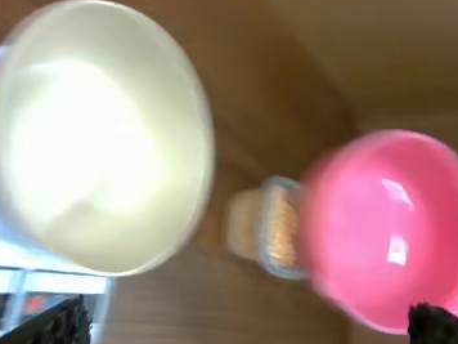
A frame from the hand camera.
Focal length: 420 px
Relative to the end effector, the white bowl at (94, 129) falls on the left.
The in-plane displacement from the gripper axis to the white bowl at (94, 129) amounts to 12.2 cm to the left and 3.3 cm down.
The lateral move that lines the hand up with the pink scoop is 5.2 cm to the right.
